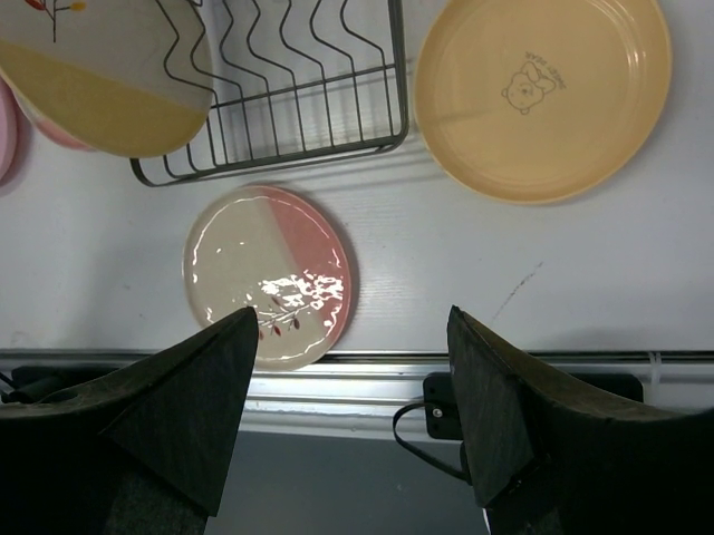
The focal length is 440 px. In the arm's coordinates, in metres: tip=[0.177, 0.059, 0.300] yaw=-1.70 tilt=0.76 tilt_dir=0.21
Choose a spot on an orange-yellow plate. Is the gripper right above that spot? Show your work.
Orange-yellow plate: at (541, 94)
Spot straight below the gripper: (455, 235)
Gap right in the picture ≈ 0.070 m
Gap up in the picture ≈ 0.126 m
Picture right, in the arm's axes = (cos(yaw), sin(yaw)) = (cos(-1.70), sin(-1.70)) = (-0.129, -0.992)
Picture up, in the arm's axes = (-sin(yaw), cos(yaw)) = (0.992, -0.129)
Move = gap right · picture right + gap up · picture up = 0.070 · (-0.129, -0.992) + 0.126 · (0.992, -0.129) = (0.116, -0.086) m
New position = tip + move = (0.177, 0.059) + (0.116, -0.086) = (0.293, -0.027) m
Distance to move = √(0.116² + (-0.086)²) = 0.144 m
Lined up (within 0.02 m)? 0.144 ≥ 0.02, so no
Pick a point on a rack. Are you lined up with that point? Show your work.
Rack: at (308, 89)
Spot straight below the gripper: (455, 235)
Gap right in the picture ≈ -0.150 m
Gap up in the picture ≈ 0.143 m
Picture right, in the arm's axes = (cos(yaw), sin(yaw)) = (cos(-1.70), sin(-1.70)) = (-0.129, -0.992)
Picture up, in the arm's axes = (-sin(yaw), cos(yaw)) = (0.992, -0.129)
Move = gap right · picture right + gap up · picture up = -0.150 · (-0.129, -0.992) + 0.143 · (0.992, -0.129) = (0.161, 0.130) m
New position = tip + move = (0.177, 0.059) + (0.161, 0.130) = (0.338, 0.189) m
Distance to move = √(0.161² + 0.130²) = 0.207 m
Lined up (within 0.02 m)? 0.207 ≥ 0.02, so no
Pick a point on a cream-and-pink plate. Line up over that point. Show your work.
Cream-and-pink plate: at (263, 251)
Spot straight below the gripper: (455, 235)
Gap right in the picture ≈ -0.208 m
Gap up in the picture ≈ -0.023 m
Picture right, in the arm's axes = (cos(yaw), sin(yaw)) = (cos(-1.70), sin(-1.70)) = (-0.129, -0.992)
Picture up, in the arm's axes = (-sin(yaw), cos(yaw)) = (0.992, -0.129)
Move = gap right · picture right + gap up · picture up = -0.208 · (-0.129, -0.992) + (-0.023) · (0.992, -0.129) = (0.004, 0.209) m
New position = tip + move = (0.177, 0.059) + (0.004, 0.209) = (0.181, 0.268) m
Distance to move = √(0.004² + 0.209²) = 0.209 m
Lined up before moving (within 0.02 m)? 0.209 ≥ 0.02, so no
